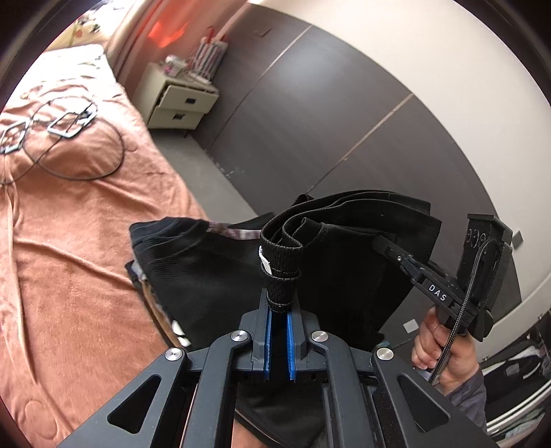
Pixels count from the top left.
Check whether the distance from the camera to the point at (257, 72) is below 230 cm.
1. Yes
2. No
1
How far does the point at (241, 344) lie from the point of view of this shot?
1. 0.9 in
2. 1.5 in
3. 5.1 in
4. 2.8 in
4
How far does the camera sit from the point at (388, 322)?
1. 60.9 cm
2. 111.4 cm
2
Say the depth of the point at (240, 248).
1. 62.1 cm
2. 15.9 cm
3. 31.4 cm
3
